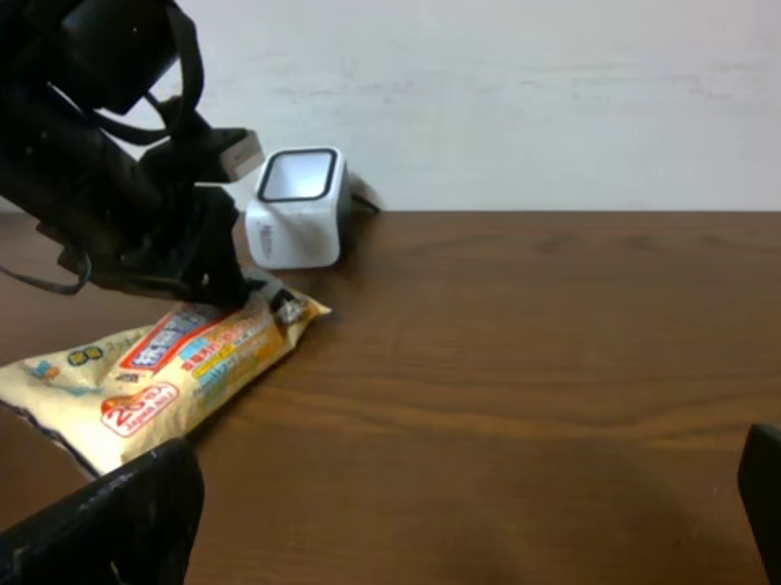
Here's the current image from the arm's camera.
Operator: How far is the fingertip position from the orange-printed packet?
a. 11.8 inches b. 17.2 inches
Robot: a
